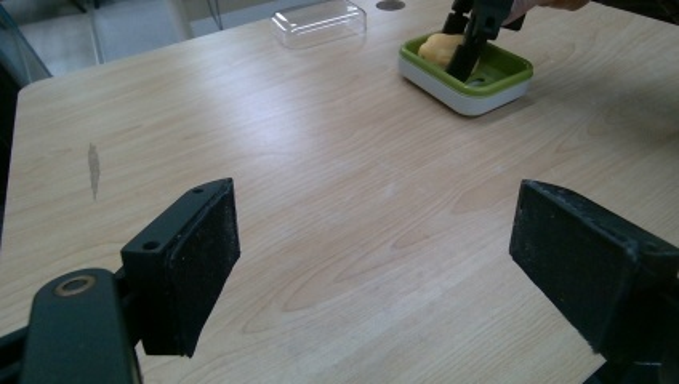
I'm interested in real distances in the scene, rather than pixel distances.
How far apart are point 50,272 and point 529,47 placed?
1.853 ft

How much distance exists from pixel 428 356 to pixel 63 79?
57.6cm

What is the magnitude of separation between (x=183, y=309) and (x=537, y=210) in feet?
0.28

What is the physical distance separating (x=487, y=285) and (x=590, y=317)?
0.563 ft

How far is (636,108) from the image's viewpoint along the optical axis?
35.4 centimetres

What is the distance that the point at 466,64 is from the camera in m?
0.34

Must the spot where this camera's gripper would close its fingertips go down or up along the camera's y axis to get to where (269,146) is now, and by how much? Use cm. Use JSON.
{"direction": "up", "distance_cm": 4.8}

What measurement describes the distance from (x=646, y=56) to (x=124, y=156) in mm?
610

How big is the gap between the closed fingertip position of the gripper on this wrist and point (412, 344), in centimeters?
13.8

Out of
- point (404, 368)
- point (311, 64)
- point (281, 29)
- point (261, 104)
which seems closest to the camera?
point (404, 368)

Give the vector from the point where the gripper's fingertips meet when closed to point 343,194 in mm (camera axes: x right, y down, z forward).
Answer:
(-7, 0, 188)

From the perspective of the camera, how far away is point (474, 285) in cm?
23.4

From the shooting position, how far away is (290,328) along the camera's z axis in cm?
22.2

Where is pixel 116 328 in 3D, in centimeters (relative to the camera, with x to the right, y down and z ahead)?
(-3.3, 2.0, 5.2)

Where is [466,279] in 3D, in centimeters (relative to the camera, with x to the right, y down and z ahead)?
(8.7, 6.0, 23.7)

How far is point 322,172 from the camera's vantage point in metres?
0.32

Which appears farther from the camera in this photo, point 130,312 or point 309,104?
point 309,104

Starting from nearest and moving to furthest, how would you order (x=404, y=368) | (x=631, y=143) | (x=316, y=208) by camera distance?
(x=404, y=368) → (x=316, y=208) → (x=631, y=143)

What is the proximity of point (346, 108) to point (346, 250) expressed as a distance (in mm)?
187

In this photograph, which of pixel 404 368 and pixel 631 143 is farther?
pixel 631 143

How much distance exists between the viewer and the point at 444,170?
0.31 metres

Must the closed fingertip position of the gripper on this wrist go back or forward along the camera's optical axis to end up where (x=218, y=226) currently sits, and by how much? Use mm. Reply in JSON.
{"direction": "back", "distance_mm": 26}

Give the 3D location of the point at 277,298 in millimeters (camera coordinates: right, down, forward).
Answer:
(-42, 72, 236)

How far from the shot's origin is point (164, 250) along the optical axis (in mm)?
64

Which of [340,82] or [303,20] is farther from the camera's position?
[303,20]

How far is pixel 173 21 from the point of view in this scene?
64.08 inches

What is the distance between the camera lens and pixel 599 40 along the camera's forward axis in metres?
0.45
